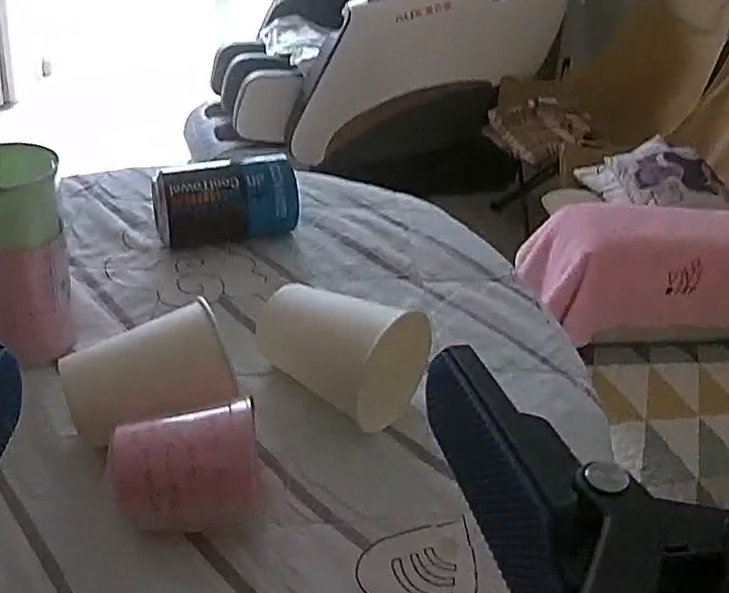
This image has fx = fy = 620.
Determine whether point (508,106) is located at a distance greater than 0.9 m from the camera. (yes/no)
Yes
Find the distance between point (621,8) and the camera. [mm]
2027 mm
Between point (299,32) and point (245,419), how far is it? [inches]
78.2 in
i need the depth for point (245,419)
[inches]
10.7 in
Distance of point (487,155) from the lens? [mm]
2070 mm
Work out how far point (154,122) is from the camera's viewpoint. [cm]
237.3 cm
